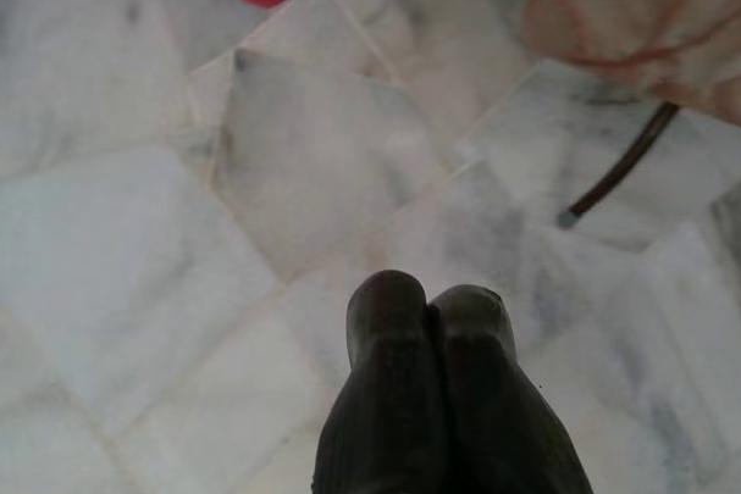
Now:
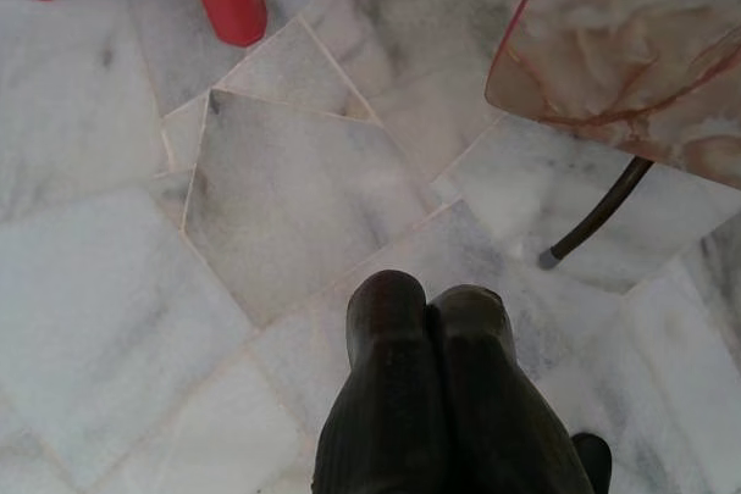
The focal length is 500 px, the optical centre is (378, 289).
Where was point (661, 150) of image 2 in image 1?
[689, 93]
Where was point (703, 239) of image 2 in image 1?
[715, 203]
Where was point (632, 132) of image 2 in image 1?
[663, 73]
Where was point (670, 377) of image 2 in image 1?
[683, 335]
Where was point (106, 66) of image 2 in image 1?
[131, 21]
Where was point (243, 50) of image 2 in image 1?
[268, 10]
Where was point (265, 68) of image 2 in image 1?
[289, 29]
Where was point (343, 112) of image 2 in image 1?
[367, 74]
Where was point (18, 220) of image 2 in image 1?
[44, 172]
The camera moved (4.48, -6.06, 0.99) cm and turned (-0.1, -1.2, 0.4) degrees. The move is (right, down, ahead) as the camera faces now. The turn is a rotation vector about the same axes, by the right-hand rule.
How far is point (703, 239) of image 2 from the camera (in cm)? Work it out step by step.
Match in image 1: (715, 203)
Lens distortion: small
Corrected for the turn = (715, 203) rotated by (0.1, 1.2, -0.4) degrees = (730, 198)
Parallax in y = 198 - 239 = -41 px
Pixels from centre = 198 - 289 = -91 px
Depth = (focal length * move down - pixels from centre * move ahead) / parallax = (500 * (-6.06) - (-91) * 0.99) / (-41) = (-3030 - (-90.09)) / (-41) = -2939.91 / (-41) = 71.7 cm
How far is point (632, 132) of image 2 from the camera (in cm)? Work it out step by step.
Match in image 1: (663, 73)
Lens distortion: small
Corrected for the turn = (663, 73) rotated by (0.1, 1.2, -0.4) degrees = (676, 67)
Parallax in y = 67 - 132 = -65 px
Pixels from centre = 67 - 289 = -222 px
Depth = (focal length * move down - pixels from centre * move ahead) / parallax = (500 * (-6.06) - (-222) * 0.99) / (-65) = (-3030 - (-219.78)) / (-65) = -2810.22 / (-65) = 43.2 cm
